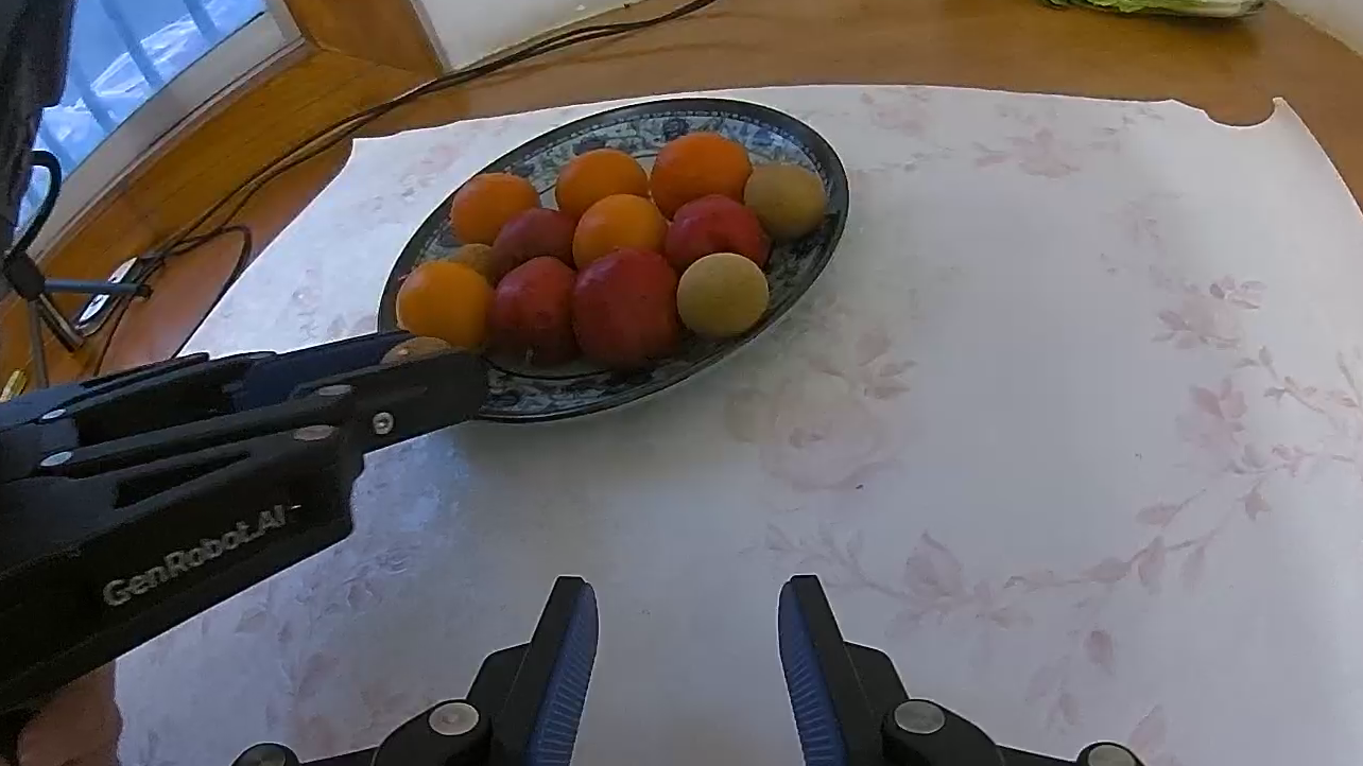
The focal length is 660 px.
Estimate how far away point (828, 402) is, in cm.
17.6
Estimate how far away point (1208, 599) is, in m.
0.113
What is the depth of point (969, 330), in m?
0.178
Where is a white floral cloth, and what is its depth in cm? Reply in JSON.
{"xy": [1105, 435], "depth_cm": 14.6}
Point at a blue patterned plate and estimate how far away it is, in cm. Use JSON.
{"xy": [521, 392], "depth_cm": 19.6}
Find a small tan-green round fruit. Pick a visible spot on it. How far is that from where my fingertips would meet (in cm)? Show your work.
Where the fingertips would meet: pixel (698, 609), depth ~ 12.9 cm
Small tan-green round fruit: pixel (722, 291), depth ~ 16.6 cm
Ahead = object depth - fingertip depth = 16.6 - 12.9 = 3.7 cm
Right of the fingertips ~ 0.6 cm
Down from the fingertips ~ -7.2 cm
Total distance = sqrt(ahead**2 + right**2 + down**2) = sqrt(3.7**2 + 0.6**2 + (-7.2)**2) = 8.1 cm
